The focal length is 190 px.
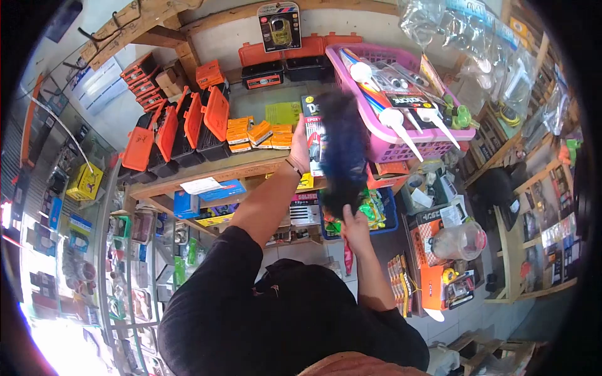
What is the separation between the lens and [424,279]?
65.4 centimetres

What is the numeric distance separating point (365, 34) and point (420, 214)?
30.09 inches

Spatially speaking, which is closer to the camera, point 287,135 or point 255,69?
point 287,135

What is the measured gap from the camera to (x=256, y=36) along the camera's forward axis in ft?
1.590

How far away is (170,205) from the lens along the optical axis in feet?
2.173

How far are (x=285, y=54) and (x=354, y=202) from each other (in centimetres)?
55.1

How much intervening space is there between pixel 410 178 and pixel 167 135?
0.938 m

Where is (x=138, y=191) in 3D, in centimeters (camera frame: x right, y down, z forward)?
(-47.8, 0.1, 45.4)

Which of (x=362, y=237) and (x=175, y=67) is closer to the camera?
(x=362, y=237)

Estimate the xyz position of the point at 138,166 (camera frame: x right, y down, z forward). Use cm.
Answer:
(-42.7, -6.9, 40.0)

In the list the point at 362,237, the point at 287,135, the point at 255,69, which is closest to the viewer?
the point at 362,237

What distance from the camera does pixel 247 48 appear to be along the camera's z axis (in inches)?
20.40

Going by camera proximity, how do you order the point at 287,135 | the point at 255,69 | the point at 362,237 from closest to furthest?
the point at 362,237 → the point at 287,135 → the point at 255,69

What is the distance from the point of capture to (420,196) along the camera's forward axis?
706 mm

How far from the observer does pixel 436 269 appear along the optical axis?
591mm

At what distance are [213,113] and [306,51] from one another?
0.426m

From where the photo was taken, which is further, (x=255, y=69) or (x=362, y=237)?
(x=255, y=69)

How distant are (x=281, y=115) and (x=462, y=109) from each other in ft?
2.038

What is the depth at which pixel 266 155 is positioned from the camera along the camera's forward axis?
47.2 cm

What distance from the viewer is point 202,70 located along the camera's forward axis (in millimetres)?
519

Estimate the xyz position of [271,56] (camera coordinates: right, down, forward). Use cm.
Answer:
(-7.9, -47.1, 55.1)

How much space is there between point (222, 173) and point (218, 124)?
5.25 inches

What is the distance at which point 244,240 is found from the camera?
30.2cm
